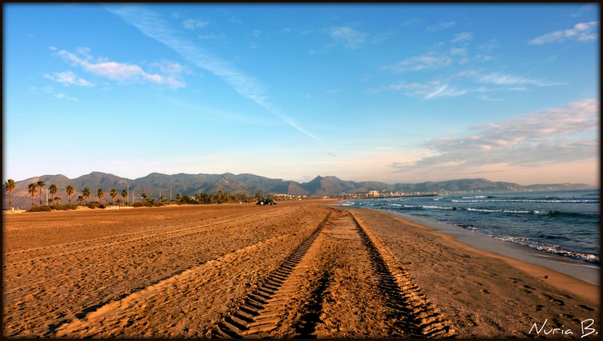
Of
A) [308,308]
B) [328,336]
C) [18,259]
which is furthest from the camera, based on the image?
[18,259]

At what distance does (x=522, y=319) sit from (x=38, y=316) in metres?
10.0

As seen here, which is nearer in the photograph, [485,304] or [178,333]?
[178,333]

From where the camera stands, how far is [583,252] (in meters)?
13.6

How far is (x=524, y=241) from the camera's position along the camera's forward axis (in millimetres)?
16859

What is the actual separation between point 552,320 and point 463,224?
23.1m

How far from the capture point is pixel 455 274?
9.28 meters

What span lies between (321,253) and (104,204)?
8786 centimetres

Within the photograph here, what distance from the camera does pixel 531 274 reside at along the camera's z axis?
962 centimetres

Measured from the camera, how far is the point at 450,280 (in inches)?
340

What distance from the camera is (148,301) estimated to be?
6691 millimetres

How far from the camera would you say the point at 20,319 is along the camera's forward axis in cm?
584

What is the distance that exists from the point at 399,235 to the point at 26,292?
1793cm

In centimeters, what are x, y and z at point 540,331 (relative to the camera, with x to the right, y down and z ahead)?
(456, 308, 547)

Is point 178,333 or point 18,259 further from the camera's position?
point 18,259

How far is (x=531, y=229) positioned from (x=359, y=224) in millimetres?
12987

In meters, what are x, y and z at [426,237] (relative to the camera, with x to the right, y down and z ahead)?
(8.04, 4.28, 18.33)

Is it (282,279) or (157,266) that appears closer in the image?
(282,279)

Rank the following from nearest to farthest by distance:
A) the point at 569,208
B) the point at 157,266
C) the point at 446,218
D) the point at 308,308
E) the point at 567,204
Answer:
the point at 308,308
the point at 157,266
the point at 446,218
the point at 569,208
the point at 567,204

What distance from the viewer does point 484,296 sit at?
7277 millimetres

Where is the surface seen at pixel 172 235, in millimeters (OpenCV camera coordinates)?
(-8046, 4058, 17797)

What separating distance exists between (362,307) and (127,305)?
5.27 m

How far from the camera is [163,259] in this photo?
11039mm
